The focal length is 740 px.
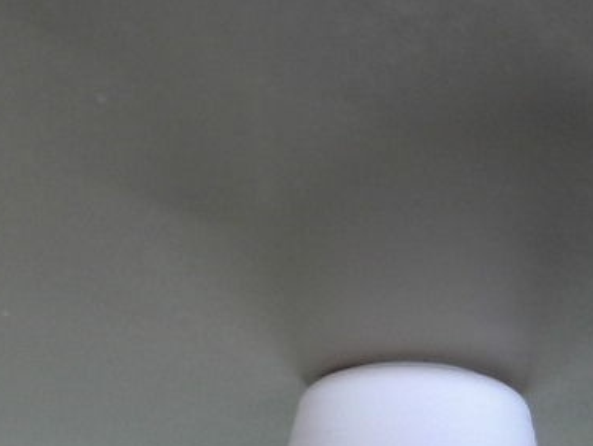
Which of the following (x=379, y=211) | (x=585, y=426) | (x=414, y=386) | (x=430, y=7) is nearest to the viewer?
(x=430, y=7)

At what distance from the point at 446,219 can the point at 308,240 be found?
0.024m

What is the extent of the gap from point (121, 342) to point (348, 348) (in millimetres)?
53

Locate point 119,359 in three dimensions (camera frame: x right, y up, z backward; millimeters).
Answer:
(-44, -34, -187)

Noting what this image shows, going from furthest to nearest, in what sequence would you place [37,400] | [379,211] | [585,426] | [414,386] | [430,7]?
[37,400] > [585,426] > [414,386] > [379,211] > [430,7]

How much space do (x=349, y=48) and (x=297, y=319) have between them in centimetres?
8.1

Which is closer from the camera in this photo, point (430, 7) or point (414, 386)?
point (430, 7)

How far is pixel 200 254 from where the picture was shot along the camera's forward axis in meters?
0.130

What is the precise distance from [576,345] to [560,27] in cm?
9.2

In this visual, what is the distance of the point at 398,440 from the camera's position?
15.0 centimetres

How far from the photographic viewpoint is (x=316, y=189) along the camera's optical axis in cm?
10.8

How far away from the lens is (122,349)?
0.180 metres

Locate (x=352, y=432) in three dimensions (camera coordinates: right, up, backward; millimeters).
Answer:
(12, -45, -155)

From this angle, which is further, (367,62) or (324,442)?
(324,442)

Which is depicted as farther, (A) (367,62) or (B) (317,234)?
(B) (317,234)

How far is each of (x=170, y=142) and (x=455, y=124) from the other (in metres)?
0.038

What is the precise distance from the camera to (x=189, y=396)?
210 millimetres

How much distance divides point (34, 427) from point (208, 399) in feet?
0.286

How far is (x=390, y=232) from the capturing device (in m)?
0.116

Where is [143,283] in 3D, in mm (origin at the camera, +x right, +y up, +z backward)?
(-29, -12, -144)

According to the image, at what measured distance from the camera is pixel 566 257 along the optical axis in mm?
116

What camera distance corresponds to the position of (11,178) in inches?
4.52

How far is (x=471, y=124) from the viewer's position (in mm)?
90
